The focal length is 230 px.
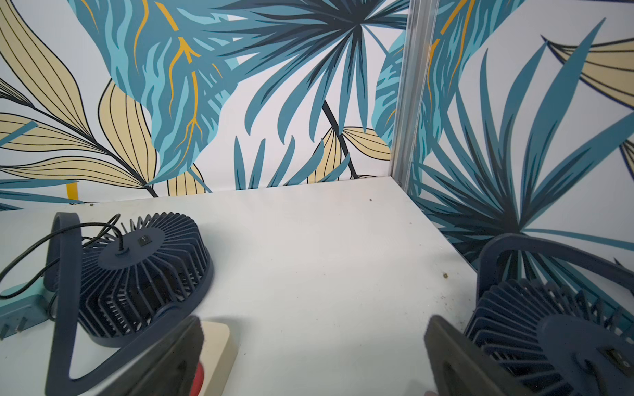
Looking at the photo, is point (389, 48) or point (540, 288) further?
point (389, 48)

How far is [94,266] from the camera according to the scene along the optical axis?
22.2 cm

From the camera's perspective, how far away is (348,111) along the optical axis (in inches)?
18.62

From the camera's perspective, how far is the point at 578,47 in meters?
0.208

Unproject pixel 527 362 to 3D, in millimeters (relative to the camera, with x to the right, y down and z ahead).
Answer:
(134, 98, 151)

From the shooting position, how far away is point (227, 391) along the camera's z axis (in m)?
0.194

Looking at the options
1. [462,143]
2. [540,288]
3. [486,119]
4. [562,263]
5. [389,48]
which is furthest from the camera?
[389,48]

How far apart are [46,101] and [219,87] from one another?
291 mm

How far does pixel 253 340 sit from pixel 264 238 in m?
0.145

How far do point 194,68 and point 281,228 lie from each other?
0.303 meters

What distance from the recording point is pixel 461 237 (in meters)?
0.381

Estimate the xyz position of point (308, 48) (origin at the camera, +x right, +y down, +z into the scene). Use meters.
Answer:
(-0.015, -0.251, 0.412)

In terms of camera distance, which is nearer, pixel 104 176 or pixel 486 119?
pixel 486 119

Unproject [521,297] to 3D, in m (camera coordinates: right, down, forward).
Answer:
(0.162, 0.073, 0.186)

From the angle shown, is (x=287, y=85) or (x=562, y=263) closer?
(x=562, y=263)

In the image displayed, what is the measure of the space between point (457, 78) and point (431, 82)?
67 millimetres

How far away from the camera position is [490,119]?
0.303m

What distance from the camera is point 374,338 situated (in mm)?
227

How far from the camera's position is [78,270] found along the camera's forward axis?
17.8 cm

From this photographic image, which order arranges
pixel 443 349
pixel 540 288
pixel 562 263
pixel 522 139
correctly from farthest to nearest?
pixel 522 139, pixel 562 263, pixel 540 288, pixel 443 349

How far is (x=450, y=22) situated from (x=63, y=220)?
530 millimetres

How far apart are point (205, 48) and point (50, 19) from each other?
0.727ft

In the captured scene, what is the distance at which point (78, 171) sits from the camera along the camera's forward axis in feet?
1.440
